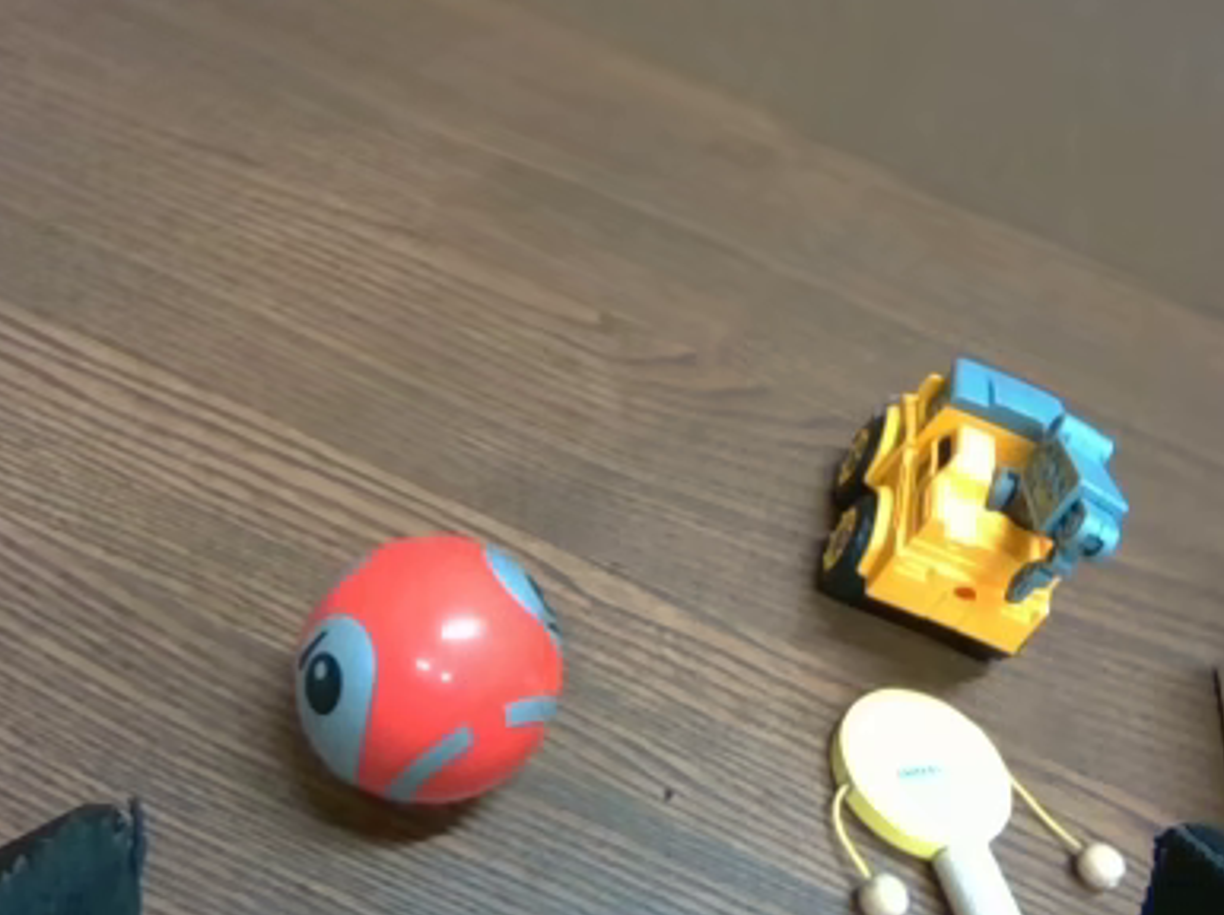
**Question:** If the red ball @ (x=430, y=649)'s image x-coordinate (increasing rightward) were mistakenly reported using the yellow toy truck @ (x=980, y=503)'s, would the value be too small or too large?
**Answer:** Too large.

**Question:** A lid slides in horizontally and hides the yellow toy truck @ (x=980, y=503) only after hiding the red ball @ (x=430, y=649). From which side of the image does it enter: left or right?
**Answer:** Left.

